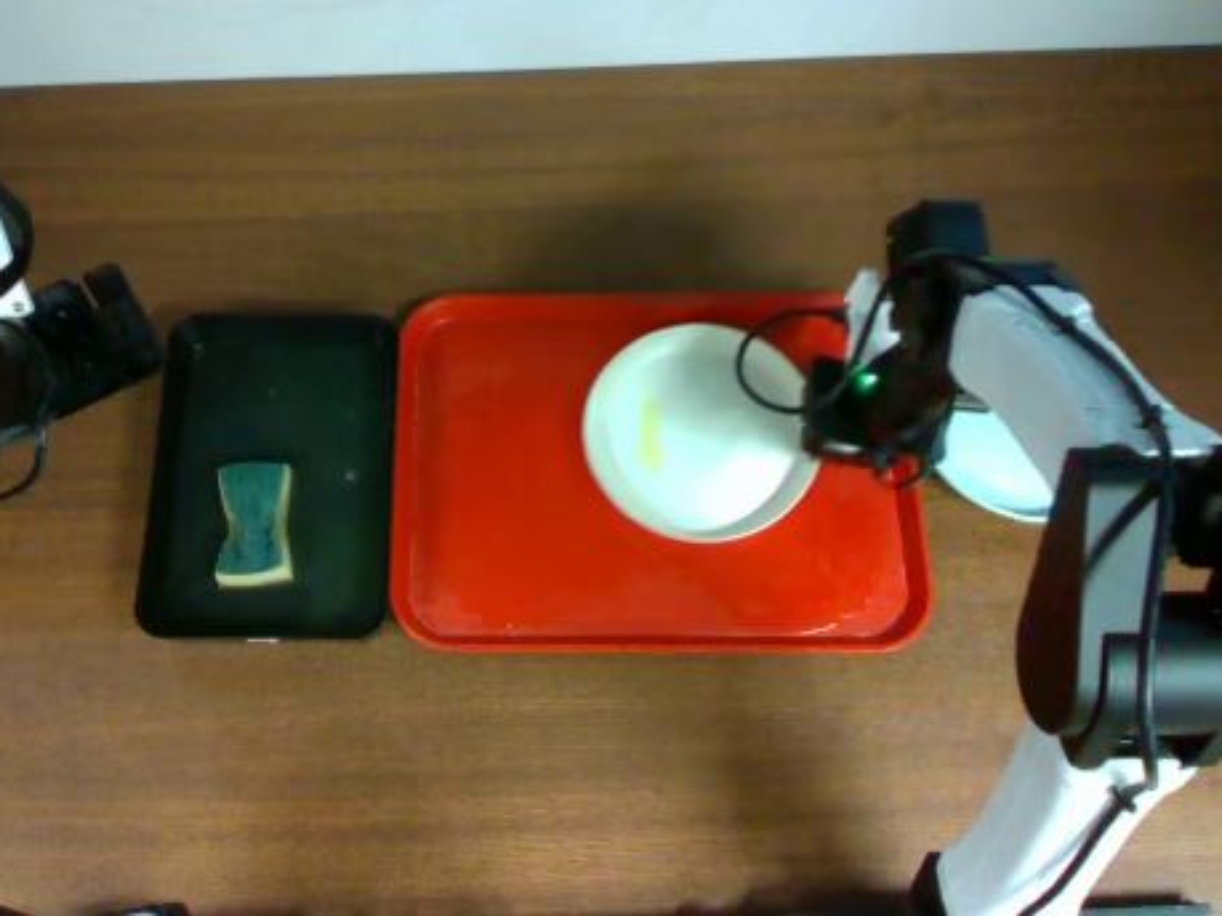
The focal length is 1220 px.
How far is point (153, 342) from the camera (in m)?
0.691
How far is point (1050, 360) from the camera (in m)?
0.597
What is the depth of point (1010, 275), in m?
0.684
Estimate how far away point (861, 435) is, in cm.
84.5
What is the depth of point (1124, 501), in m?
0.494
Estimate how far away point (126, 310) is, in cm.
68.8
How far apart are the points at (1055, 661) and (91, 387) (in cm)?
50.4
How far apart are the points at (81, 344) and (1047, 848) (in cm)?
56.3
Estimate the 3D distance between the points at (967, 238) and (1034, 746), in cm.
33.2
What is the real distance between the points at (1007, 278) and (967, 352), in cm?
5.2
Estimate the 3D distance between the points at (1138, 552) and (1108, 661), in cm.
4.7
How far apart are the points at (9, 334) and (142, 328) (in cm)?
8.8
